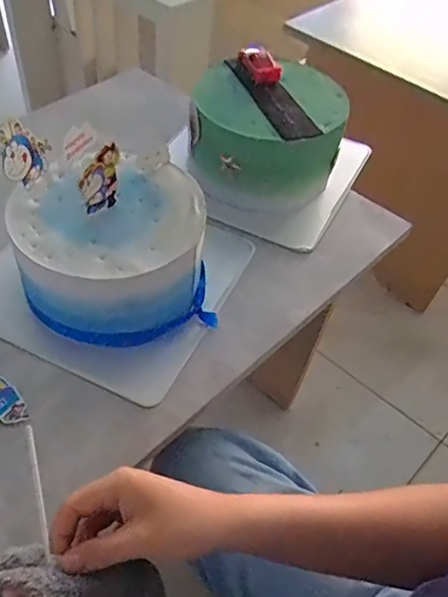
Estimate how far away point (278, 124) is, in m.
0.606
